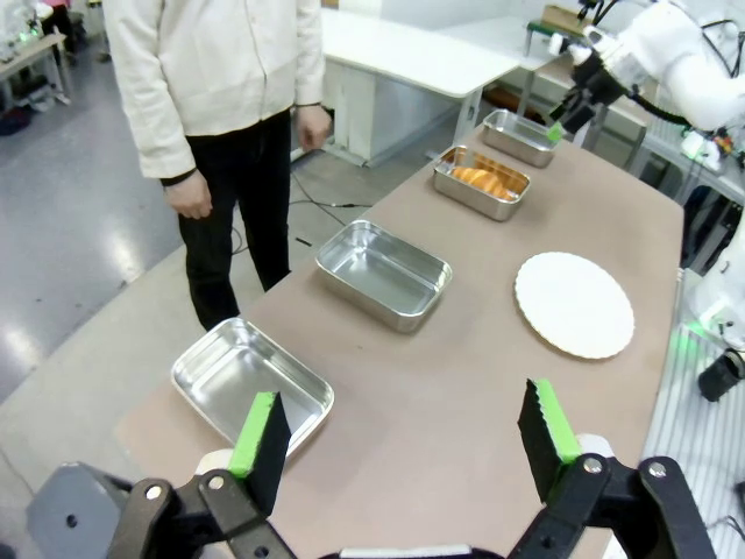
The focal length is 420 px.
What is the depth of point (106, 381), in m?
1.43
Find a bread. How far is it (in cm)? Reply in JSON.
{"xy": [482, 179], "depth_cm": 80.4}
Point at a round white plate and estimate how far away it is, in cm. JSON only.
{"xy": [573, 302], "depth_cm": 65.8}
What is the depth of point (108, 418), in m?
1.33
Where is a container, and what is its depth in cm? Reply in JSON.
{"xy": [387, 276], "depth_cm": 66.6}
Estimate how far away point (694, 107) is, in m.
0.48
